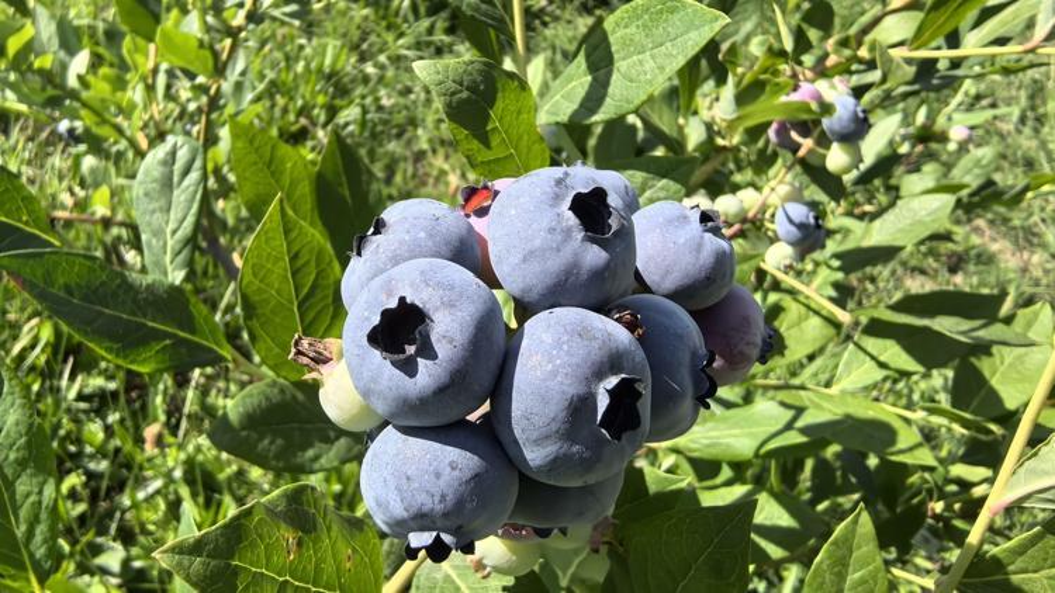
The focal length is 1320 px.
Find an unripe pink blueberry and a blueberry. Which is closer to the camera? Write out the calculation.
Unripe pink blueberry: pixel (734, 335), depth ~ 14.5 cm
Blueberry: pixel (571, 398), depth ~ 11.9 cm
Comparison: 11.9 < 14.5
Answer: blueberry
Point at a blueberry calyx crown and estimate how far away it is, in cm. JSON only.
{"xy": [433, 545], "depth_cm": 12.6}
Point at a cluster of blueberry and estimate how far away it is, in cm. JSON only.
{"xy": [553, 371], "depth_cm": 11.9}
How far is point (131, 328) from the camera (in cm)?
16.7
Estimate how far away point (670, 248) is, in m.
0.138
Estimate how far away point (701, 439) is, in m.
0.210
